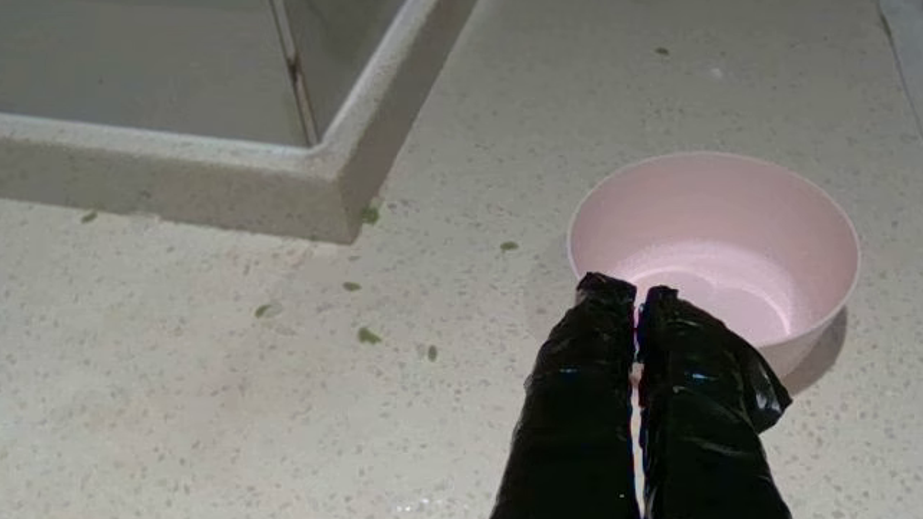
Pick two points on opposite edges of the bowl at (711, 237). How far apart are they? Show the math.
True size ≈ 12.4 cm
Edge pixels: (599, 184), (844, 301)
Size in the image = √((844 − 599)² + (301 − 184)²) = 272 px
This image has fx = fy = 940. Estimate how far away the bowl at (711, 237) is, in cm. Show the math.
Depth = focal length × true size / size in the image = 940 × 12.4 / 272 = 42.9 cm
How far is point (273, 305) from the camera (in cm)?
42.3
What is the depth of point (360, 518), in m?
0.356
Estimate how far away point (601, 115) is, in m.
0.503
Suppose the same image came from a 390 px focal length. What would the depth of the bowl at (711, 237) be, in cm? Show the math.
Depth = focal length × true size / size in the image = 390 × 12.4 / 272 = 17.8 cm
